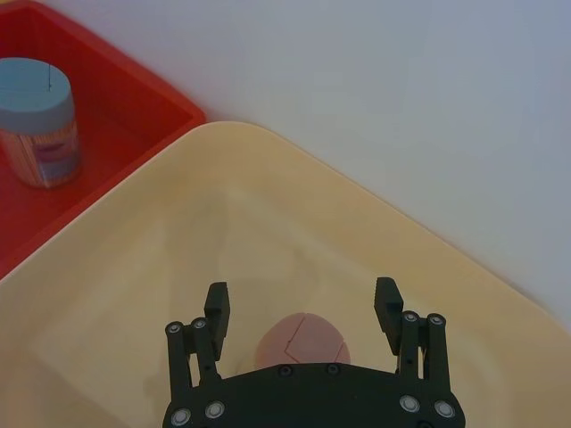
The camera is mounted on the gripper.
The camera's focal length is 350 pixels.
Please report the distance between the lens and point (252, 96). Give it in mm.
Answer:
About 264 mm
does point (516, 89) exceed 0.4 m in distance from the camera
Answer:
No
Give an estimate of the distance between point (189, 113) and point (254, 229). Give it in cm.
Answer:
About 10.5 cm
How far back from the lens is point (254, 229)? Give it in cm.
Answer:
About 29.4 cm
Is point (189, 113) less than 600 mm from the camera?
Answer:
Yes
